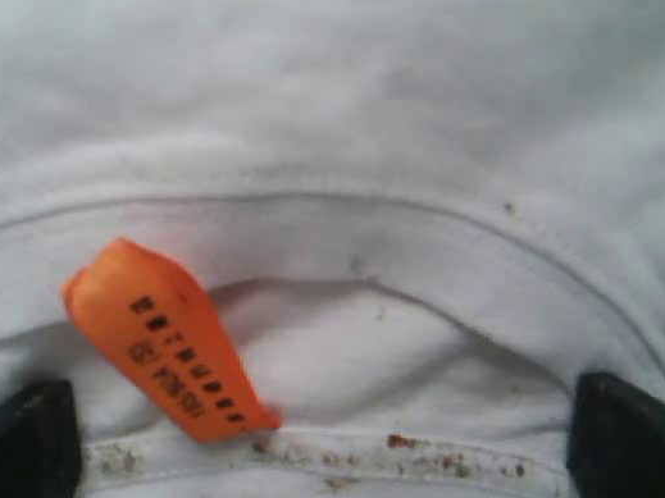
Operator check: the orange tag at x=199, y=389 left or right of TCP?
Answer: Left!
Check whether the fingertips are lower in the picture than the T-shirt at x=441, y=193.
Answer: Yes.
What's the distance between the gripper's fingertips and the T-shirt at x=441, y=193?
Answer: Roughly 0.049 meters.
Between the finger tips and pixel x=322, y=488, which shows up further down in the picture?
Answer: Pixel x=322, y=488.
